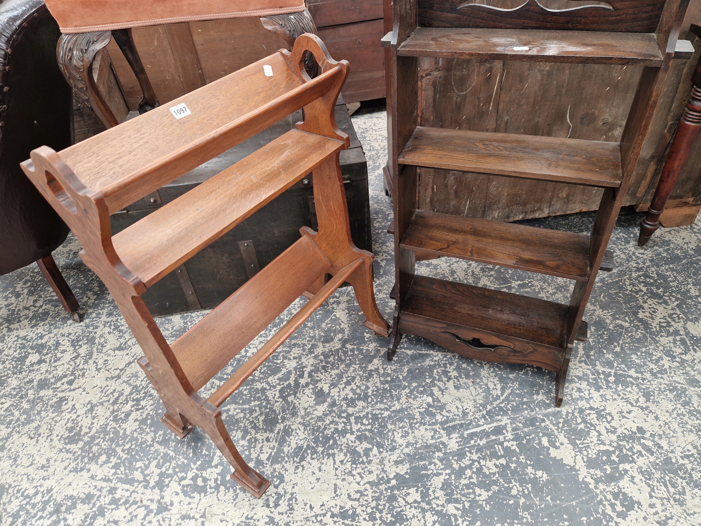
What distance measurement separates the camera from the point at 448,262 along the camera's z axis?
2.14 meters

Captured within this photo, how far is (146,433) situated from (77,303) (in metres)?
0.78

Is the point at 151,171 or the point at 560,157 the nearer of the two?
the point at 151,171

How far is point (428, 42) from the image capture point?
1.12 meters

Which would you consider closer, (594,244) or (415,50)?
(415,50)

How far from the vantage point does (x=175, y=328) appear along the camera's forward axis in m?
1.92

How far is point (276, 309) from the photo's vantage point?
5.05ft

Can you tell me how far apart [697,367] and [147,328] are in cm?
183

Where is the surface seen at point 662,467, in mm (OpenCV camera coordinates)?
(949, 622, 1356)

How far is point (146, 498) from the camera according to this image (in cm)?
139

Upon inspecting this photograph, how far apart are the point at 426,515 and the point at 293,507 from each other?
1.30 feet

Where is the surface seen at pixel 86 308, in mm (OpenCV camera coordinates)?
(-1214, 211, 2055)

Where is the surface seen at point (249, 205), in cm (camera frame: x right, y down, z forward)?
(-26, -15, 116)

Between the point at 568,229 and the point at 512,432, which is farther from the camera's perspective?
the point at 568,229

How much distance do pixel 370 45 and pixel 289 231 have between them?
1835 mm

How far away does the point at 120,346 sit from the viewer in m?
1.87

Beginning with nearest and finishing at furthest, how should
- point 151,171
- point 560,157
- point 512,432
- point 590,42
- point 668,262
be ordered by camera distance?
point 151,171 → point 590,42 → point 560,157 → point 512,432 → point 668,262

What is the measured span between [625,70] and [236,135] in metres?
1.53

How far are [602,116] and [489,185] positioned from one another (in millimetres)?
506

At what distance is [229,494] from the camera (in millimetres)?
1382

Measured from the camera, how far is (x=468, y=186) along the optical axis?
200 centimetres

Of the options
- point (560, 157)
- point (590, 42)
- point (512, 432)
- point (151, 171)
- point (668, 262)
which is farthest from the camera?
point (668, 262)

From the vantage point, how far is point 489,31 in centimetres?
116
